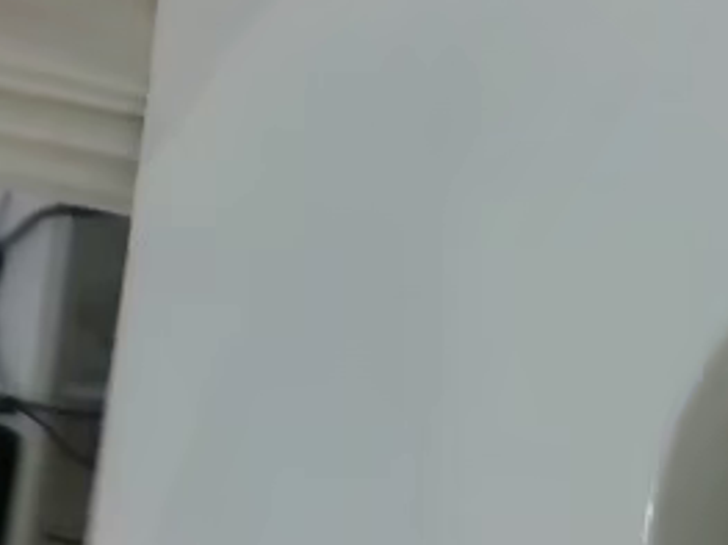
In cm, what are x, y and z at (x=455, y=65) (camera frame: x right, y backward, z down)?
(2.8, -52.5, -6.4)

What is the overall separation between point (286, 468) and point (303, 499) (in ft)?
0.07

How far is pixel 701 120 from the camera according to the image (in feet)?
1.33

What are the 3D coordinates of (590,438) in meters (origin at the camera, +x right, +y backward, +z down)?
(0.058, -0.429, 0.043)

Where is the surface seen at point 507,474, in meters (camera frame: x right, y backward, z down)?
(0.040, -0.465, 0.056)

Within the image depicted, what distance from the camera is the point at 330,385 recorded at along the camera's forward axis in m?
0.58

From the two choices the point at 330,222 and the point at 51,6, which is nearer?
the point at 330,222

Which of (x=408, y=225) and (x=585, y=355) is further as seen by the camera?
(x=408, y=225)

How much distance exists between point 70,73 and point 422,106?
300mm

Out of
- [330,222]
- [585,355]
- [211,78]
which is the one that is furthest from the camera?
[211,78]

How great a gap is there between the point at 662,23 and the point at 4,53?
0.43 meters

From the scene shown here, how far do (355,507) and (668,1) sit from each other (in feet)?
0.68

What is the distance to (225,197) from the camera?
2.288ft

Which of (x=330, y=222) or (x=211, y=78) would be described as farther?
(x=211, y=78)

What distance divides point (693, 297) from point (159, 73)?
0.45m

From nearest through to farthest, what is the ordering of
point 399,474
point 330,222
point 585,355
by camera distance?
point 585,355 < point 399,474 < point 330,222

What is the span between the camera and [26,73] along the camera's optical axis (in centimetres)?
79.4

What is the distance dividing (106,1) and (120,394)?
0.599 feet

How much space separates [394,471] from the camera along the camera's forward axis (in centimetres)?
52.7

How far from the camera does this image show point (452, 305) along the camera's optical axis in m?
0.51

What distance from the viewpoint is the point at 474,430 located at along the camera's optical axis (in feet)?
1.59

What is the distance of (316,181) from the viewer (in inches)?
24.21

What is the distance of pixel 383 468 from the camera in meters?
0.54
